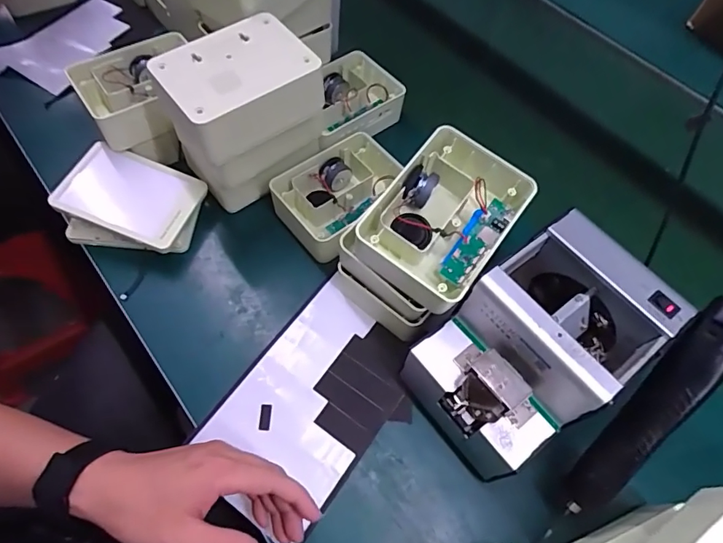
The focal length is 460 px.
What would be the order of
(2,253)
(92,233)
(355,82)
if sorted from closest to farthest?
(92,233)
(355,82)
(2,253)

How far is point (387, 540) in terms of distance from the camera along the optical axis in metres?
0.400

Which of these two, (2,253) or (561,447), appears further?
(2,253)

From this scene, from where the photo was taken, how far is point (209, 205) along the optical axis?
21.66 inches

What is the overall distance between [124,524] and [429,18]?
0.838 metres

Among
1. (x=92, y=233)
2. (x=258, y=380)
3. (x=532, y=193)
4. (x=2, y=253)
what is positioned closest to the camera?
(x=532, y=193)

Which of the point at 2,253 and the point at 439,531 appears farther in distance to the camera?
the point at 2,253

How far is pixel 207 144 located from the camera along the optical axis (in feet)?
1.354

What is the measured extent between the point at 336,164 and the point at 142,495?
0.386 meters

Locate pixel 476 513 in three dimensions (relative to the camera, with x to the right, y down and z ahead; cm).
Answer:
(10.2, 21.4, 41.1)

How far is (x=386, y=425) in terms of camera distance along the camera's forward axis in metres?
0.443

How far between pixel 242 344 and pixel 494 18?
0.853 meters

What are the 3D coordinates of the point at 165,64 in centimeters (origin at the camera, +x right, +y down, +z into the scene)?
(-18.6, -19.6, 43.5)

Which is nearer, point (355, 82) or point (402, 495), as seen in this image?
point (402, 495)

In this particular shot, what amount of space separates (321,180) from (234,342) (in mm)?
215

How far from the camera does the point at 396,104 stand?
611 millimetres

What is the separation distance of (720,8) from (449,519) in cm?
89.4

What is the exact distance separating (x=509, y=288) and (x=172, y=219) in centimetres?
35.8

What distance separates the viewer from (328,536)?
1.301 feet

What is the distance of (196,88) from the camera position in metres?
0.416

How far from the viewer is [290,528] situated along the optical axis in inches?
13.88

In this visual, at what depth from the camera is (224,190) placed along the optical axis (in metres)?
0.507

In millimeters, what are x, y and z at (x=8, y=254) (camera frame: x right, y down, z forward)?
(-643, -30, 827)
